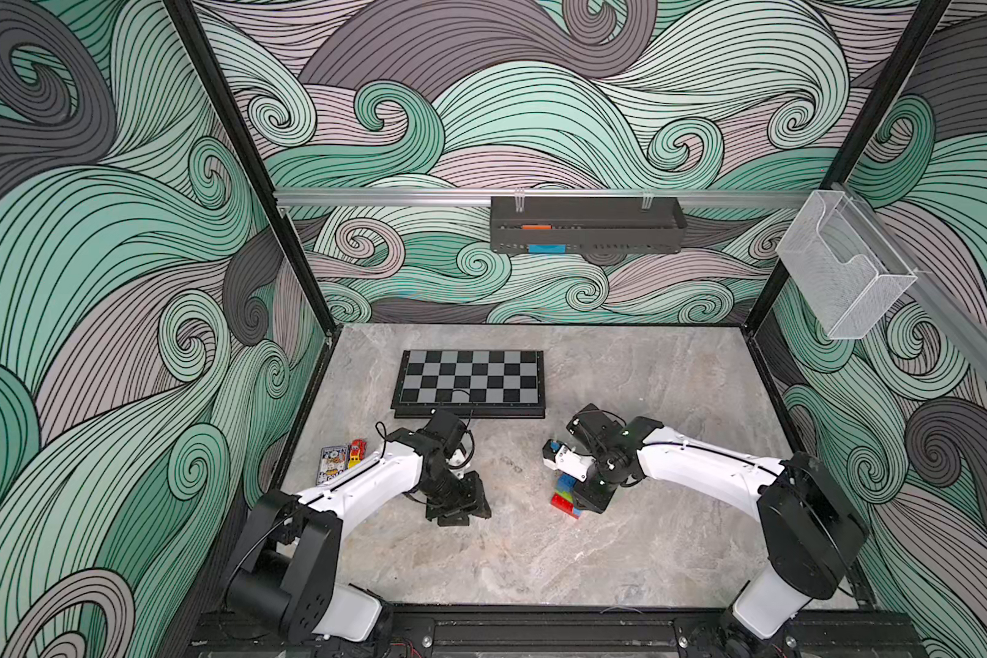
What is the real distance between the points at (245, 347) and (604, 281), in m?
0.853
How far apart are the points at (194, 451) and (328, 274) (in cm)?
54.5
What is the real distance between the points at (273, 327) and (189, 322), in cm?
25.8
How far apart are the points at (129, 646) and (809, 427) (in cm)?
132.6
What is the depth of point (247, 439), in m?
0.913
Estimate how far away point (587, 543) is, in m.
0.861
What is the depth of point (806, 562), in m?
0.453
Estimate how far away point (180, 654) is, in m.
0.735
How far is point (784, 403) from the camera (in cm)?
112.8
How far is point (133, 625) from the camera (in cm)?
64.2
